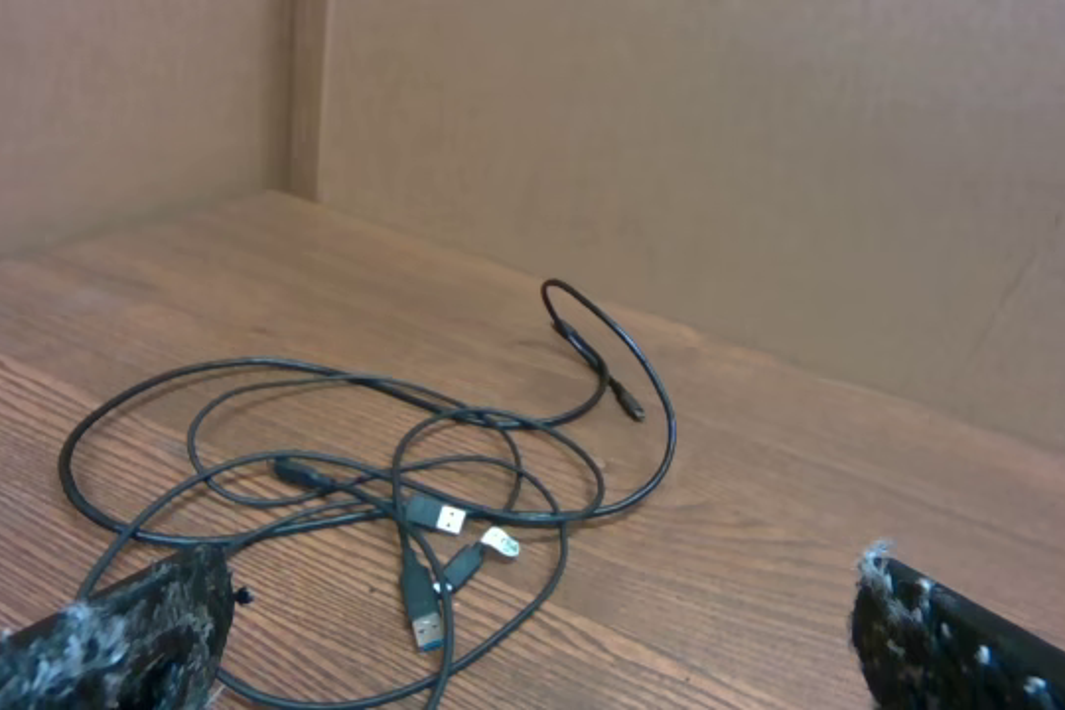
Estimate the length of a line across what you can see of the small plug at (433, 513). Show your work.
Physical span: about 3.1 cm
Endpoints: (406, 505), (462, 523)
Span in the image = sqrt((462 - 406)^2 + (523 - 505)^2) = 59 px
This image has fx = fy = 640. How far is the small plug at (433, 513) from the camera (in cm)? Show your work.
Distance = focal length * physical span / span in the image = 640 * 3.1 / 59 = 33.6 cm
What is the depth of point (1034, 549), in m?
0.425
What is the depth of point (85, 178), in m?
0.537
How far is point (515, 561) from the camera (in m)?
0.326
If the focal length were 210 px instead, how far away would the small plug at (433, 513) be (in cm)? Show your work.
Distance = focal length * physical span / span in the image = 210 * 3.1 / 59 = 11.0 cm
